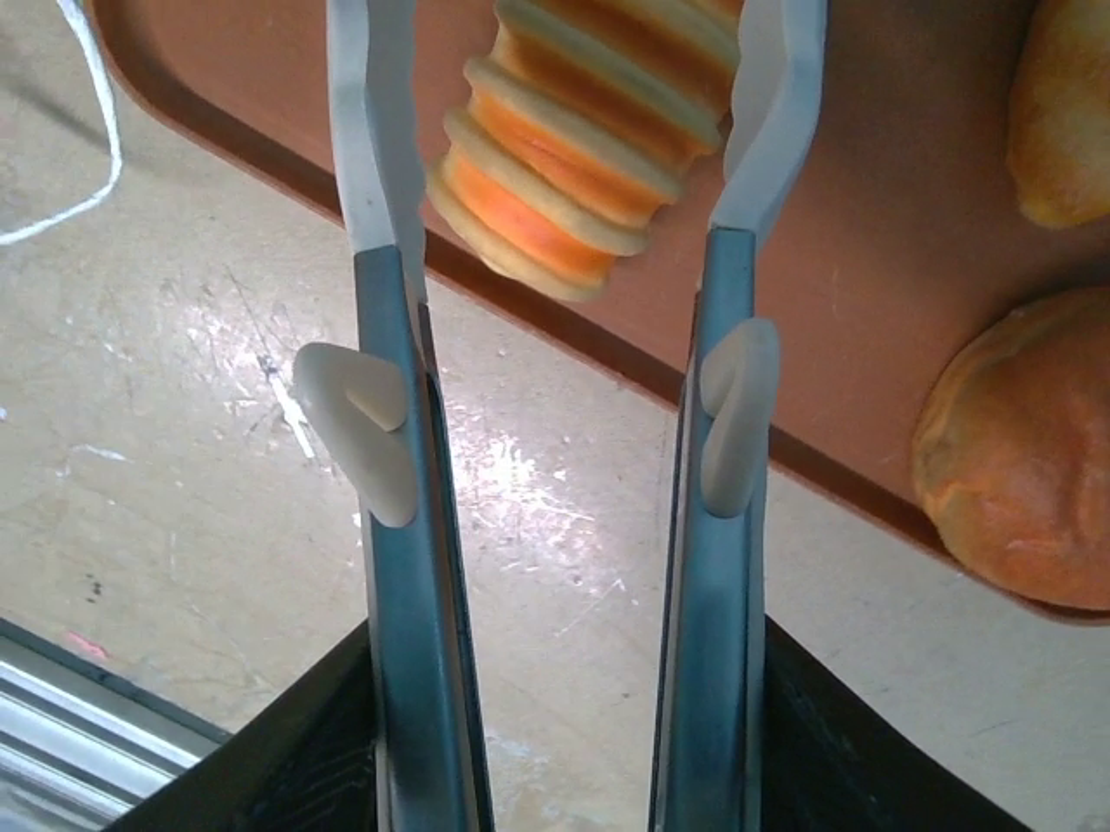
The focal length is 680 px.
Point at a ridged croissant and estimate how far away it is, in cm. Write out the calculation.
Position in the image: (599, 96)
Opposite edges: (465, 74), (689, 166)
Apparent span = √((689 − 465)² + (166 − 74)²) = 242 px
Physical span ≈ 5.8 cm
Distance = focal length × physical span / apparent span = 680 × 5.8 / 242 = 16.3 cm
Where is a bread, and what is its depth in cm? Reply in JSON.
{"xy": [1012, 441], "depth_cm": 17.7}
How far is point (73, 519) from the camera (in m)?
0.258
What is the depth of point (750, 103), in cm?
9.6
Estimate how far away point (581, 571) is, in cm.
24.7
